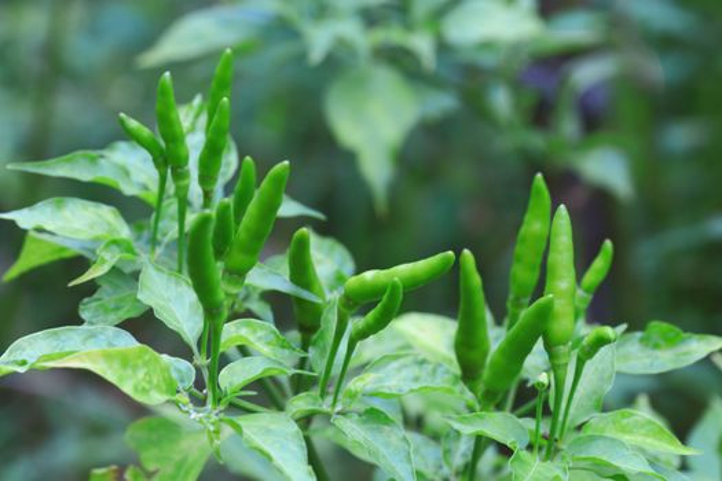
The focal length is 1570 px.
**Question:** what depth is the green leaf at pixel x=103, y=169 at
(in cm) No need to be exact.
**Answer:** 41

**Question:** Let me know the depth of the green chili pepper at pixel x=560, y=312. (in cm) No need to be exact.
**Answer:** 37

**Question:** Report the depth value at the plant stem at pixel x=158, y=210. (in cm) No need to be exact.
**Answer:** 39

**Question:** Which has the larger distance to the camera, the surface at x=444, y=348 or the surface at x=224, y=220?
**Answer:** surface at x=444, y=348

**Question:** Depth of the surface at x=92, y=160 from the viewer (cm)? No need to be exact.
**Answer:** 41

